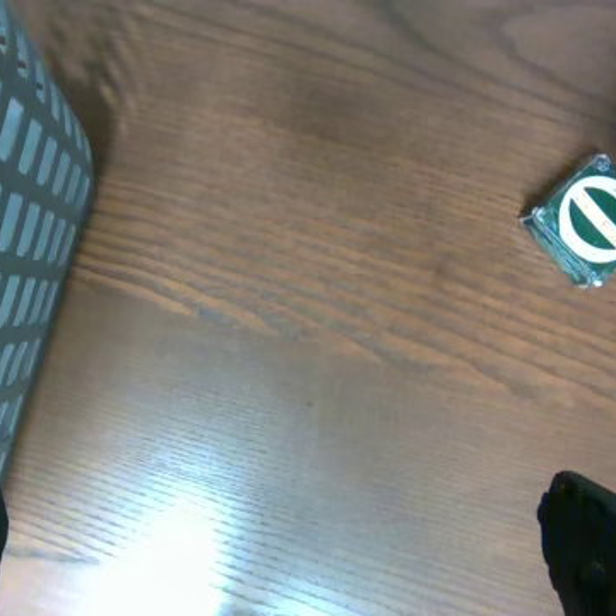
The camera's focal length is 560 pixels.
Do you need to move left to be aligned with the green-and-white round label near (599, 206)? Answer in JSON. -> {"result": false}
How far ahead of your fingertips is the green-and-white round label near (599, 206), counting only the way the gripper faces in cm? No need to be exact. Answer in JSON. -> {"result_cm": 26}
